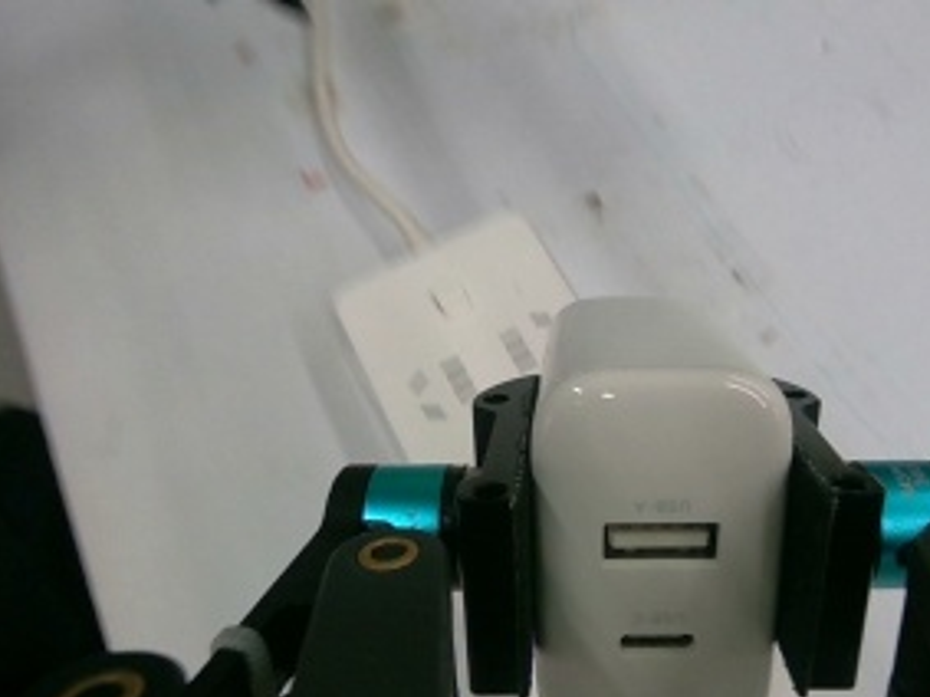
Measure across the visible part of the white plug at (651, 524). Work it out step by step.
Actual size ≈ 2.8 cm
Edge pixels: (540, 524), (780, 524)
Size in pixels = 780 - 540 = 240 px
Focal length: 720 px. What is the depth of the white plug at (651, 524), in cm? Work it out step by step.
Distance = focal length · actual size / size in pixels = 720 · 2.8 / 240 = 8.4 cm
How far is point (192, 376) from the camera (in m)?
0.34
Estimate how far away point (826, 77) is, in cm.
37.6
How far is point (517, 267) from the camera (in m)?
0.32
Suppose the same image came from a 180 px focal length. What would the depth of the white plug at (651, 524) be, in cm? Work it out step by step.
Distance = focal length · actual size / size in pixels = 180 · 2.8 / 240 = 2.1 cm
